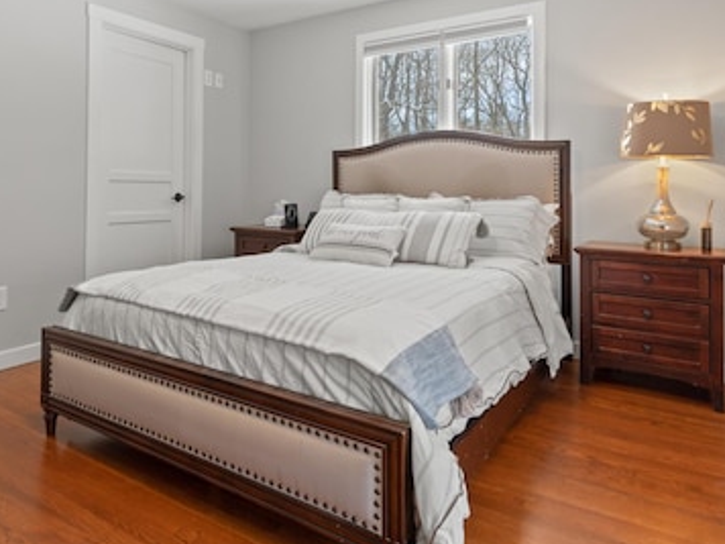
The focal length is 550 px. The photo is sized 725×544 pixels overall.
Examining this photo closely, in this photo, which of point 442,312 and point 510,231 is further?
point 510,231

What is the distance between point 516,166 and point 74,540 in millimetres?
2953

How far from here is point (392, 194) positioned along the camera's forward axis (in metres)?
3.79

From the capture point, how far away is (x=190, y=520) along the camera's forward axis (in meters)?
1.78

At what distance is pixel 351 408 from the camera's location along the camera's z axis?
1539mm

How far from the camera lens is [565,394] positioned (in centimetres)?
300

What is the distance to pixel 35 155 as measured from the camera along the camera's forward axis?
313 centimetres

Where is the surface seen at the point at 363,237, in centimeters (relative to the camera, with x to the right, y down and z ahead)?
(0, -19, 285)

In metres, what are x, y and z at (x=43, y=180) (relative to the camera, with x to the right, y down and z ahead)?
(-1.97, -0.57, 3.19)

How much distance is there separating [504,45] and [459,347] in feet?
8.51

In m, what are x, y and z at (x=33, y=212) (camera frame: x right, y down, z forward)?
(-2.00, -0.36, 3.16)

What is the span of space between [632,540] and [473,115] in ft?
8.94

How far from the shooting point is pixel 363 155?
401cm

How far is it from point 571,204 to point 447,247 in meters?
1.09

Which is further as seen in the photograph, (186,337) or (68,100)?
(68,100)

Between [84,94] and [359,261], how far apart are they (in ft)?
7.11

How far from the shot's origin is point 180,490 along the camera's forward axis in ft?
6.46

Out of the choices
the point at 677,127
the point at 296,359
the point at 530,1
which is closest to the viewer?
the point at 296,359

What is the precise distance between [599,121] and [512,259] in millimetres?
1129

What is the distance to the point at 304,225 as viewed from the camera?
4.26m

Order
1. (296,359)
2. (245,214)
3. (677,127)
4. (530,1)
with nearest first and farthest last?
(296,359), (677,127), (530,1), (245,214)

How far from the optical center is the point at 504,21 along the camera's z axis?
11.6 feet

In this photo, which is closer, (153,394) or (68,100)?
(153,394)
